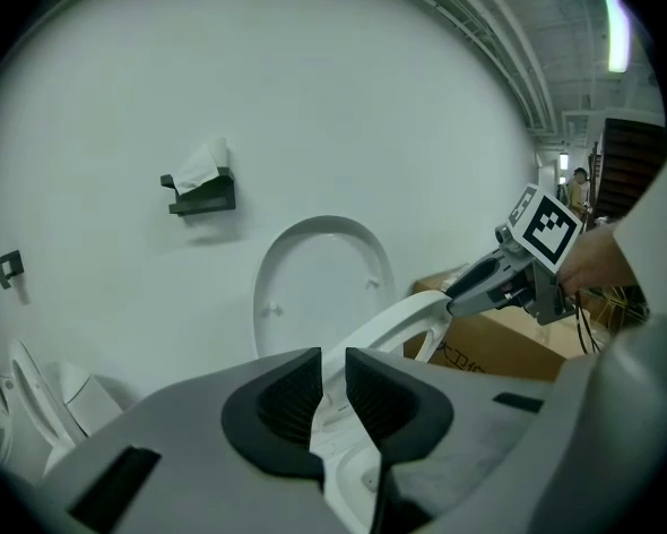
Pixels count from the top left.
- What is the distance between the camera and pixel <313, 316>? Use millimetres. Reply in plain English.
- The camera is separated from pixel <313, 316> by 383 millimetres.
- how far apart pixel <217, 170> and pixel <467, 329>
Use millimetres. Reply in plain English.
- The actual distance between pixel <217, 170> and pixel <467, 329> is close to 960 millimetres.
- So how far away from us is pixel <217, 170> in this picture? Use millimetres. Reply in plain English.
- Pixel <217, 170> lies at roughly 315 millimetres from the camera.
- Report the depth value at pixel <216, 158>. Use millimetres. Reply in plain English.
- In this image, the depth of pixel <216, 158> is roughly 329 millimetres.
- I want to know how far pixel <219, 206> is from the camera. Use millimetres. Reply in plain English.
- Relative to the camera, pixel <219, 206> sits at a depth of 361 millimetres.
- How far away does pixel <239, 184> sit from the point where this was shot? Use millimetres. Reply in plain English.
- The distance from the camera to pixel <239, 184> is 421 millimetres.
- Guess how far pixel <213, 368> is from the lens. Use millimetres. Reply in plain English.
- From the viewpoint of this photo, pixel <213, 368> is 533 millimetres away.
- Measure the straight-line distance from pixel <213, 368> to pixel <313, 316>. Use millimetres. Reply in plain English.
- The direct distance between pixel <213, 368> and pixel <313, 316> works out to 535 millimetres.
